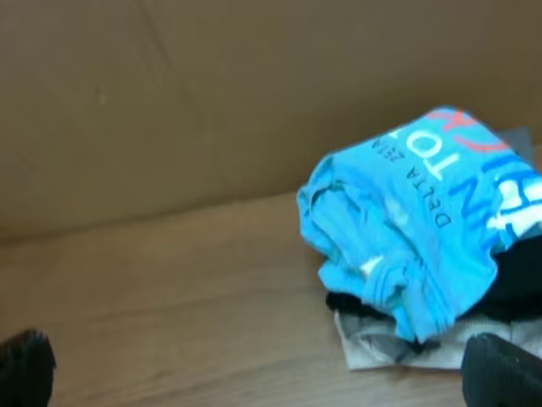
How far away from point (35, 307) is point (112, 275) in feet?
0.43

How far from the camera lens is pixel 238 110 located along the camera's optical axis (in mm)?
566

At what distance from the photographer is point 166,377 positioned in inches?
22.28

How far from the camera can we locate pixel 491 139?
0.47m

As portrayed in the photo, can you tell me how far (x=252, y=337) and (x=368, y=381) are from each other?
0.15m

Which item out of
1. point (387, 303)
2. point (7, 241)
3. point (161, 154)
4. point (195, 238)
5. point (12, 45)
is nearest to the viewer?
point (387, 303)

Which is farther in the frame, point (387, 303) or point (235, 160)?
point (235, 160)

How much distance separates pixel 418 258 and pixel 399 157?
12.3 cm

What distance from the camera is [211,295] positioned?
621mm

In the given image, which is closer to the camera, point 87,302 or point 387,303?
point 387,303

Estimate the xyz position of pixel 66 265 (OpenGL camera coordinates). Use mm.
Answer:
(-334, -102, -708)

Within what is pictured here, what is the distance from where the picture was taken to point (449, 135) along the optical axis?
1.588 feet

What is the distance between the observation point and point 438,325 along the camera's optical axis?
415 millimetres

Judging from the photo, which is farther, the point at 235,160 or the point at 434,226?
the point at 235,160

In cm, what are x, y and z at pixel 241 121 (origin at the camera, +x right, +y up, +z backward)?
(-4.0, 11.0, -58.1)

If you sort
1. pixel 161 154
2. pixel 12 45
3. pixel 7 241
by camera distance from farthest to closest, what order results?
1. pixel 7 241
2. pixel 161 154
3. pixel 12 45

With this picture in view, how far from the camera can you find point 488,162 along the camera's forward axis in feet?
1.48

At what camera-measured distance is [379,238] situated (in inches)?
17.42

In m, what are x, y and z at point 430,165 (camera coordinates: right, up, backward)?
(0.170, 0.041, -0.473)

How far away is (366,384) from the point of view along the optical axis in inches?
20.18

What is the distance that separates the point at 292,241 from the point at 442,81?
0.961 feet

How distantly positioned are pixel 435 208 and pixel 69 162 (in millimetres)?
491

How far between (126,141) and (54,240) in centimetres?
27.7
